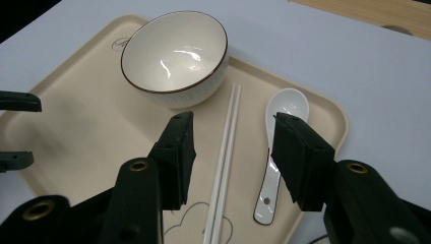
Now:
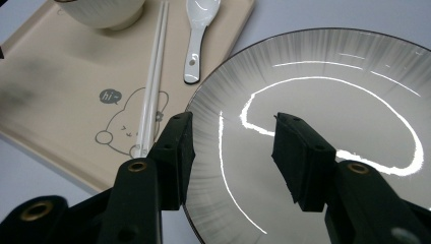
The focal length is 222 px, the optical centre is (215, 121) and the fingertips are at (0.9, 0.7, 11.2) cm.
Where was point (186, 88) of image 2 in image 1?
[254, 227]
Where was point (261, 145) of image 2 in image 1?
out of view
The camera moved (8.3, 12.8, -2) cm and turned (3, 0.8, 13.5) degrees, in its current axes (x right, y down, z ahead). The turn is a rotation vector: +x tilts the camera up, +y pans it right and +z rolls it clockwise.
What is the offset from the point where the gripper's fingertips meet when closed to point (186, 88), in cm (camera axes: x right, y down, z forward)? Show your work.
In image 1: (254, 227)
Lens distortion: small
With the camera's turn undone = (254, 227) rotated by (-3, -0.8, -13.5) degrees = (277, 229)
Disparity in y = 229 - 88 = 141 px
Pixels from centre = 229 - 121 = 108 px
Depth = (focal length * move down - pixels from centre * move ahead) / disparity = (222 * 12.8 - 108 * (-2)) / 141 = (2841.6 - (-216)) / 141 = 3057.6 / 141 = 21.7 cm
Right of the camera = (x - centre x) * depth / focal length = (186 - 215) * 21.7 / 222 = -2.8 cm
Down from the camera = (y - centre y) * depth / focal length = (88 - 121) * 21.7 / 222 = -3.2 cm
Offset = (right, down, depth) - fingertips = (-2.8, -3.2, 21.7) - (0.9, 0.7, 11.2) = (-3.7, -3.9, 10.5) cm
Between the fingers? no
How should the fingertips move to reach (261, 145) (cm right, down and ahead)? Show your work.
In image 1: out of view, so can't triangulate
Depth by eye ≈ 17.0 cm
Right of the camera = (x - centre x) * depth / focal length = (261 - 215) * 17.0 / 222 = 3.5 cm
Down from the camera = (y - centre y) * depth / focal length = (145 - 121) * 17.0 / 222 = 1.8 cm
Offset = (right, down, depth) - fingertips = (3.5, 1.8, 17.0) - (0.9, 0.7, 11.2) = (2.6, 1.1, 5.8) cm
Between the fingers? no
